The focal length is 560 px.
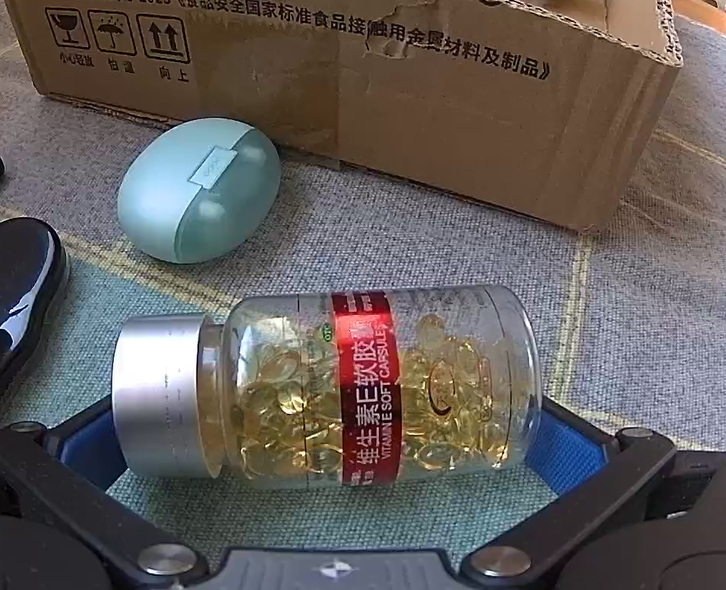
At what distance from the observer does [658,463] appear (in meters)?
0.078

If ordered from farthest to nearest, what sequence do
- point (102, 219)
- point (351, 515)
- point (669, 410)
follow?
point (102, 219), point (669, 410), point (351, 515)

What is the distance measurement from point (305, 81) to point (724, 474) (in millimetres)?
159

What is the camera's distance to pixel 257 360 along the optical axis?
106 mm

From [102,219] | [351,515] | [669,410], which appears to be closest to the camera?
[351,515]

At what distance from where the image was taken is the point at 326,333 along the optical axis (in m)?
0.109

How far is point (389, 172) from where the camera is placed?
0.196m

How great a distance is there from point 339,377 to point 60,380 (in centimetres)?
9.9

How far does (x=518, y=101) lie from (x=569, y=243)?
6.2 cm

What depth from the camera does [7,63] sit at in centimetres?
23.9

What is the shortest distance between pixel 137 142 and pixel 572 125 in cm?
16.3

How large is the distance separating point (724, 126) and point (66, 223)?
1.043 ft

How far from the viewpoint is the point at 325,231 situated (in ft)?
0.621

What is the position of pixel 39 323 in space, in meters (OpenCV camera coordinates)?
(-0.098, 0.010, 0.153)

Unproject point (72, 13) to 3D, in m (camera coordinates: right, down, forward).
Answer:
(-0.110, -0.106, 0.175)

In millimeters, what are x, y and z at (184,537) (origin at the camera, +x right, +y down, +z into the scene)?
(-45, 63, 132)

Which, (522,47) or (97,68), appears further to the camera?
(97,68)

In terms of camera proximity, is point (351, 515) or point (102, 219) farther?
point (102, 219)

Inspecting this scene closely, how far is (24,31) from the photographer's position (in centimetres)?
18.8

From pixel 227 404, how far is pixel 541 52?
119mm

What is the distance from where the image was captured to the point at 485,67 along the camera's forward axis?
14.9 cm

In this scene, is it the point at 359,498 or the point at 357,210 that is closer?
the point at 359,498

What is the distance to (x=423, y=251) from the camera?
0.187 meters
